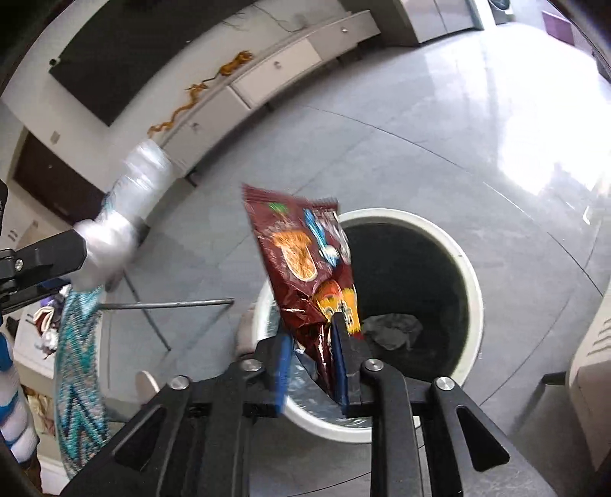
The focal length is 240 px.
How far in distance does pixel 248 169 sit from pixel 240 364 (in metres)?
1.145

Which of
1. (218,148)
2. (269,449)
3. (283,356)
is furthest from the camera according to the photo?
(218,148)

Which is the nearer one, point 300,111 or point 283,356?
point 283,356

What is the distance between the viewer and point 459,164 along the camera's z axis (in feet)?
1.672

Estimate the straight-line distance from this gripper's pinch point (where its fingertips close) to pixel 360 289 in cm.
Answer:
22.9

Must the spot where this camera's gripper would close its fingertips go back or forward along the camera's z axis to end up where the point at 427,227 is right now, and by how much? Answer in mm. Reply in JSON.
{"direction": "forward", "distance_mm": 84}

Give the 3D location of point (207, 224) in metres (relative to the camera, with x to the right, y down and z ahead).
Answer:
(-0.486, -0.171, 1.031)

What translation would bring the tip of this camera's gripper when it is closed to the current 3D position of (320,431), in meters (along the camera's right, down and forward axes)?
(0.008, 0.120, 0.046)

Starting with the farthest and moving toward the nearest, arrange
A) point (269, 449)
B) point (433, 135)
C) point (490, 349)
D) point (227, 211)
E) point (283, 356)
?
1. point (227, 211)
2. point (433, 135)
3. point (269, 449)
4. point (490, 349)
5. point (283, 356)

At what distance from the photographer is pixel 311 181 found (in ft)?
2.536

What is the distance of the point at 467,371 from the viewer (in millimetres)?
135

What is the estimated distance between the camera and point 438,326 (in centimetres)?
30.0

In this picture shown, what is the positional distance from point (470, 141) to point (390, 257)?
56.4cm

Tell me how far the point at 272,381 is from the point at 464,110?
3.124 ft

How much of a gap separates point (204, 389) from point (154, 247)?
1.636m

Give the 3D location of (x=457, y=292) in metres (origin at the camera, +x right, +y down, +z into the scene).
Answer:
(0.140, 0.031, 0.192)

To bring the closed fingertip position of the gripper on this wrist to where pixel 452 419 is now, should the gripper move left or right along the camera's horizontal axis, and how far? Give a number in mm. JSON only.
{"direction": "right", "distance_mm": 41}

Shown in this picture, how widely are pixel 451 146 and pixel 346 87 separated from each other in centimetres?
81.6

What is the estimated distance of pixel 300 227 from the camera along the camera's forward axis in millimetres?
122

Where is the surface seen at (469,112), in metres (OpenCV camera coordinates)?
(0.562, -0.522, 0.563)

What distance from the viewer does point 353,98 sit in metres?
0.944

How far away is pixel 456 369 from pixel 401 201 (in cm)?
49.1

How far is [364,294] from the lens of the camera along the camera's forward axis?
1.155ft

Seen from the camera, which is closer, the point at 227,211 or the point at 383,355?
the point at 383,355

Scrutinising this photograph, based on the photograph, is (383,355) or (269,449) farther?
(269,449)

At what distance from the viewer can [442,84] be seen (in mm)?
696

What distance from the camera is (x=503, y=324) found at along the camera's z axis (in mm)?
315
